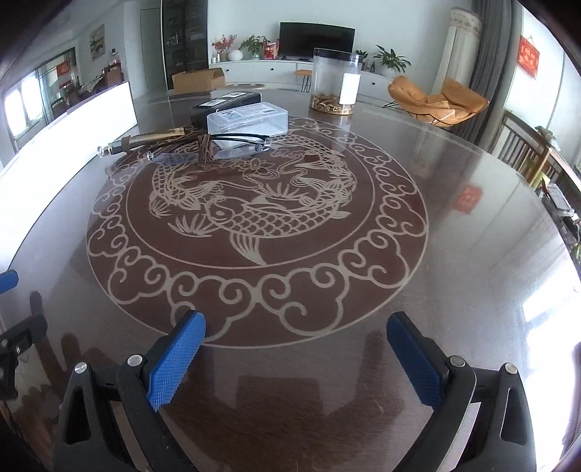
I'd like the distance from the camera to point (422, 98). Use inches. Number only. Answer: 57.0
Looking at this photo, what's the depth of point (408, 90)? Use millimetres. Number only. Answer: 1397
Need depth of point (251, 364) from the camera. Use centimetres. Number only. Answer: 10.3
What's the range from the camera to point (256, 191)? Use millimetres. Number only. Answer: 185
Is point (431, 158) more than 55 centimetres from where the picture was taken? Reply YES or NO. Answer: NO
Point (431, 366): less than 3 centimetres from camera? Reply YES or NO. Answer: NO
